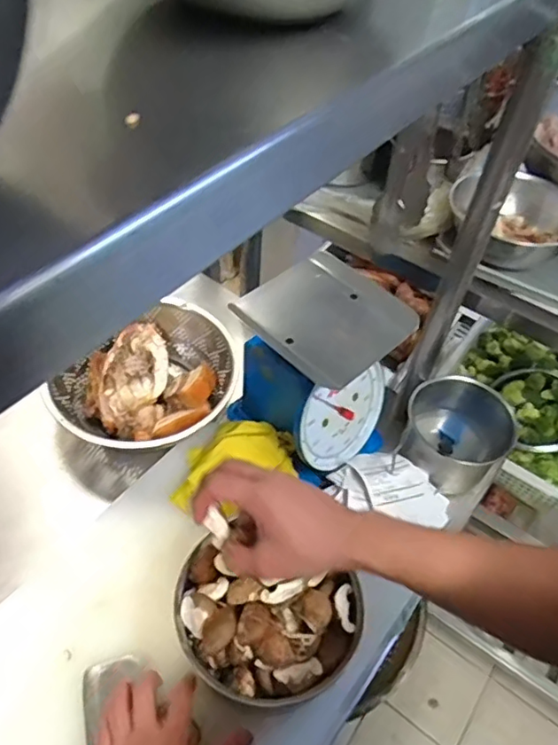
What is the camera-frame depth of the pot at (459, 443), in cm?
77.2
